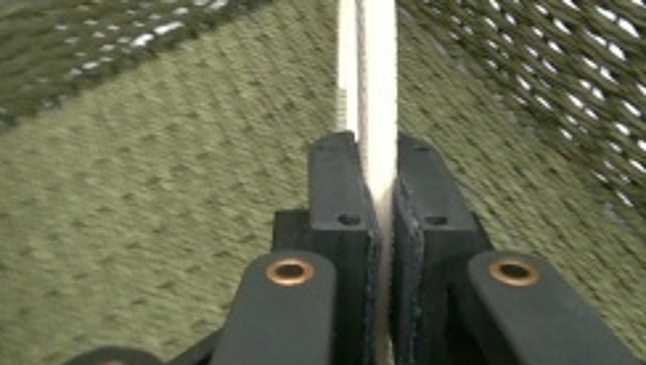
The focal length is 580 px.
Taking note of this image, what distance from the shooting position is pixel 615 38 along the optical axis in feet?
0.612

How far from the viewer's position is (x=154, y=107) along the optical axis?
11.75 inches

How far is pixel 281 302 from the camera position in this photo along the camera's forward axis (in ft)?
0.222

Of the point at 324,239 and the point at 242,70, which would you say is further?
the point at 242,70

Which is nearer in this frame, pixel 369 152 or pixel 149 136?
pixel 369 152

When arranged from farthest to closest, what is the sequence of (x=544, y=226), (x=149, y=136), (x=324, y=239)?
(x=149, y=136) > (x=544, y=226) > (x=324, y=239)

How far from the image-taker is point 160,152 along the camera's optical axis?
0.928 ft

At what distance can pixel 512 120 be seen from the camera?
0.868 ft

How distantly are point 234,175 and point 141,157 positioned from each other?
1.99 inches

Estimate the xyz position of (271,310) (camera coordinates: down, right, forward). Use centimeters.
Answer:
(1.5, -0.6, 6.6)

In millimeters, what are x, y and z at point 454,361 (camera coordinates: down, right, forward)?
(25, 18, 82)

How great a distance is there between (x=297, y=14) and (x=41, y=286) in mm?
191

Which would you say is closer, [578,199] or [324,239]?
[324,239]

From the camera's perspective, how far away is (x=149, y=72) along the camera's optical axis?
31.2 centimetres

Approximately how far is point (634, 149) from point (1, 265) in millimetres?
270

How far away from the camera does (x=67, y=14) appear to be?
0.280m

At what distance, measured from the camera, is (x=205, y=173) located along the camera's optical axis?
10.72 inches

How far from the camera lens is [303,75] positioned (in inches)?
11.69

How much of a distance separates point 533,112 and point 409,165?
179 millimetres

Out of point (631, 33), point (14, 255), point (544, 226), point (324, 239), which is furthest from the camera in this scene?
point (14, 255)

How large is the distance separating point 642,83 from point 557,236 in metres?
0.072

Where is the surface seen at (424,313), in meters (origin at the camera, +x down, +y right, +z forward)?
(0.018, 0.014, 0.083)
